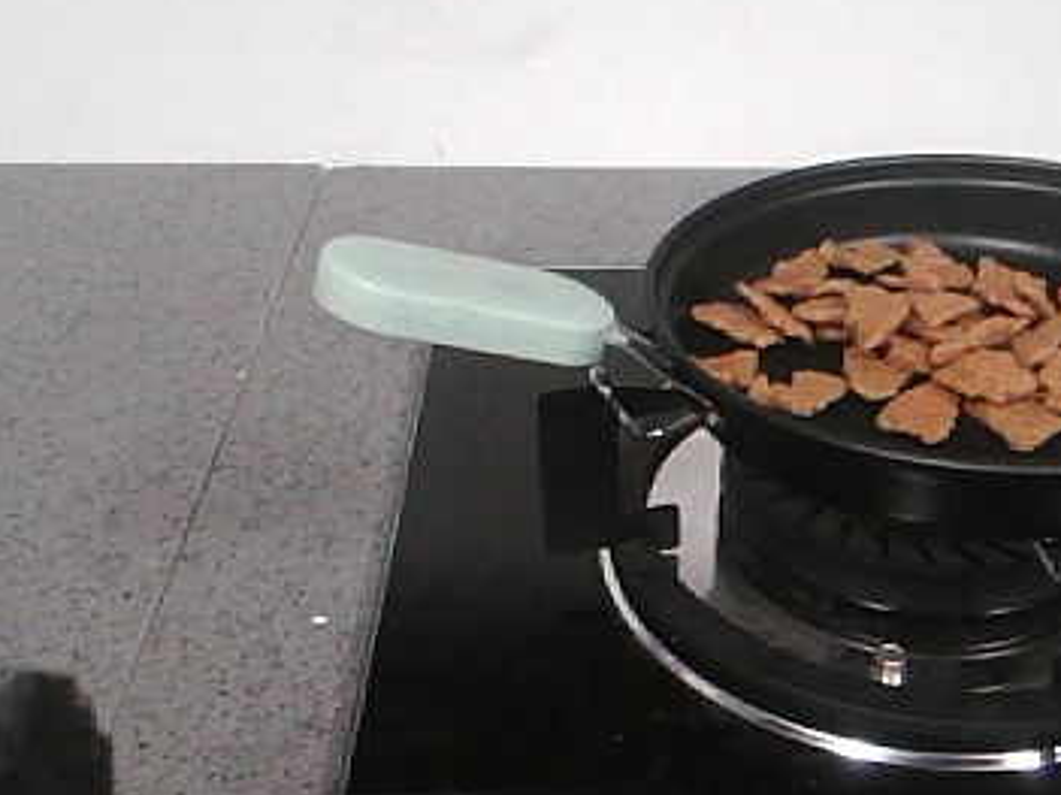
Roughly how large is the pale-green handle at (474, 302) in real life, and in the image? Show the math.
Actual span ≈ 6.2 cm
Edge pixels: (319, 274), (611, 327)
Span in the image = √((611 - 319)² + (327 - 274)²) = 297 px
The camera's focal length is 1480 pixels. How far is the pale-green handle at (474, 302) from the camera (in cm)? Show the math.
Distance from the camera = focal length × actual span / span in the image = 1480 × 6.2 / 297 = 30.9 cm
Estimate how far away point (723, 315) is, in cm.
39.5
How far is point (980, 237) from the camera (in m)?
0.438
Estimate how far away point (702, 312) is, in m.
0.394
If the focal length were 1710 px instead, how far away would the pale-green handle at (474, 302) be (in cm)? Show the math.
Distance from the camera = focal length × actual span / span in the image = 1710 × 6.2 / 297 = 35.7 cm
